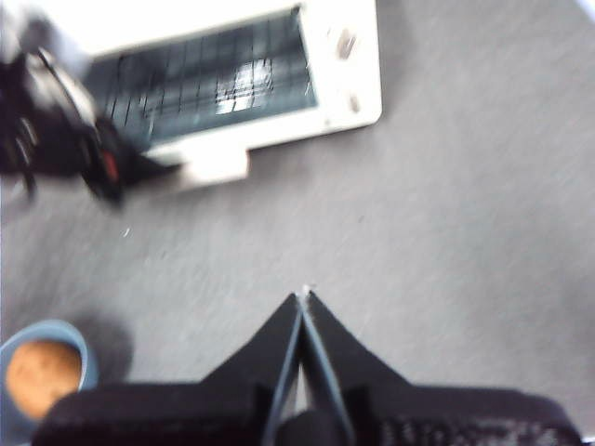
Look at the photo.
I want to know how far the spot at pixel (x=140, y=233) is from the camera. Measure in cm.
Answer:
54.3 centimeters
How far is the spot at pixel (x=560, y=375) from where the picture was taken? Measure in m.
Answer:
0.378 meters
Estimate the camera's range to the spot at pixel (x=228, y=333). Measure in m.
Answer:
0.454 meters
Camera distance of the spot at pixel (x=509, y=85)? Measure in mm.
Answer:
567 millimeters
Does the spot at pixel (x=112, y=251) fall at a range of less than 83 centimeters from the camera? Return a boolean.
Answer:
True
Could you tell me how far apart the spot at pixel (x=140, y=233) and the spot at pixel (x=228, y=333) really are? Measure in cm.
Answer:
18.8 centimeters
